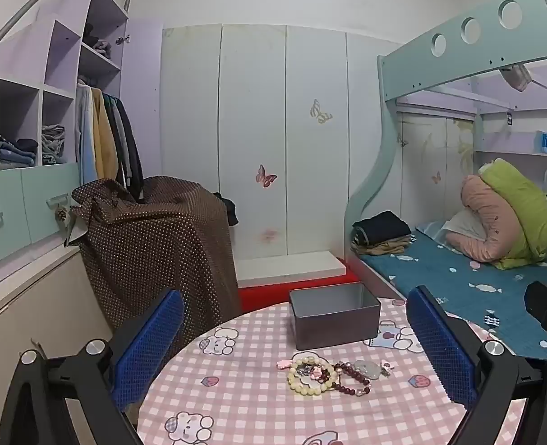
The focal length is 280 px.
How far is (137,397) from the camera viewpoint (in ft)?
0.22

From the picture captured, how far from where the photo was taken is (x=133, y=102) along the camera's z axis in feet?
4.52

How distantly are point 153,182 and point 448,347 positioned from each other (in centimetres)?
156.1

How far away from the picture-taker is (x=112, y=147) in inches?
43.47

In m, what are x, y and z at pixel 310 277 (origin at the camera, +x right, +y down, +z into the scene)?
(0.199, 0.303, 1.499)

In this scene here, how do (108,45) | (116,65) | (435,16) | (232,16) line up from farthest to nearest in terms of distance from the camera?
(435,16) > (232,16) > (116,65) > (108,45)

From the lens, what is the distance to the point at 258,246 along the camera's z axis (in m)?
1.76

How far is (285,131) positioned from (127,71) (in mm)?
1052

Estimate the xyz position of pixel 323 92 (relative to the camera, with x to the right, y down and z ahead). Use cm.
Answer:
(30.2, -81.2, 159.0)

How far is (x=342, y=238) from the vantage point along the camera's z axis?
5.976 ft

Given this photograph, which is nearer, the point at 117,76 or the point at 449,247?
the point at 117,76

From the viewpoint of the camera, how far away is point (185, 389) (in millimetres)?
344

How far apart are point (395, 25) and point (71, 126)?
214.2 centimetres

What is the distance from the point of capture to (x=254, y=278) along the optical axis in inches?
57.93

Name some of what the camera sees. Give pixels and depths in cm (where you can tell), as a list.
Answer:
- pink checked cloth (251, 428): 27.6 cm
- open grey box (334, 315): 41.5 cm
- dark red bead bracelet (357, 376)
- cream bead bracelet (312, 376)
- blue sheet (499, 288): 94.8 cm

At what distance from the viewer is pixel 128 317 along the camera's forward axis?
0.97m

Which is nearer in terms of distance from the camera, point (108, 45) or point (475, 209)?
point (108, 45)

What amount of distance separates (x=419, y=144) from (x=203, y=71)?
1530 mm
